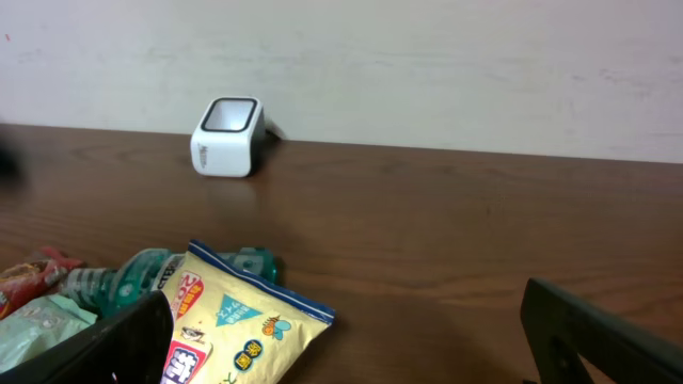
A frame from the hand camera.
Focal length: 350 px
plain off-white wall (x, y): <428, 64>
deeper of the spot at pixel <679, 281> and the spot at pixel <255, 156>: the spot at pixel <255, 156>
